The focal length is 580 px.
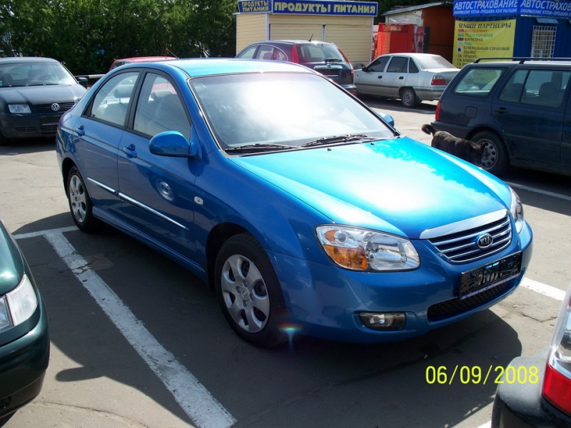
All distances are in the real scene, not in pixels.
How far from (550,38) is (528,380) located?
73.0ft

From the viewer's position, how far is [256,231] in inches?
133

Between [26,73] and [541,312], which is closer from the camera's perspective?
[541,312]

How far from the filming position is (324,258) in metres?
3.07

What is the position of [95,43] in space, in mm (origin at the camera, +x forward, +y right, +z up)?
(25078, -8215, 7411)

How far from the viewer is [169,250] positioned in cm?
435

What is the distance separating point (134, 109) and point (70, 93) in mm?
7298

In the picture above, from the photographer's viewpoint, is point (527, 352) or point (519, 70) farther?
point (519, 70)

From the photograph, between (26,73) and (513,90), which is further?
(26,73)

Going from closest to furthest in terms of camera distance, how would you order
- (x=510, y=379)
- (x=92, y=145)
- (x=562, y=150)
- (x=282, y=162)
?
(x=510, y=379) < (x=282, y=162) < (x=92, y=145) < (x=562, y=150)

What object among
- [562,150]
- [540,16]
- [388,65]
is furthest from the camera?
[540,16]

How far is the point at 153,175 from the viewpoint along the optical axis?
4.31 meters

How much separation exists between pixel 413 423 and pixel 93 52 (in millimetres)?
24989

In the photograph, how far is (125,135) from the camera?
188 inches

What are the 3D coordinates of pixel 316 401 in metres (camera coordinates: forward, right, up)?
(3.13, 0.17, -1.02)

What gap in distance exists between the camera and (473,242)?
3.26 meters

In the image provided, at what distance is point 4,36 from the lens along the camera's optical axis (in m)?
24.2

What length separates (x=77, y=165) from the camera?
223 inches

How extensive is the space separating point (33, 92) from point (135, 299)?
8.16m

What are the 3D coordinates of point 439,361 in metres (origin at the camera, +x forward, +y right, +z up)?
(3.49, 0.93, -0.89)

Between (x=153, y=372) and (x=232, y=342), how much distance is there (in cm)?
55

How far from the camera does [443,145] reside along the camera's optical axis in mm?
7926

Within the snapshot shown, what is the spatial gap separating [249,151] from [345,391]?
1659 mm
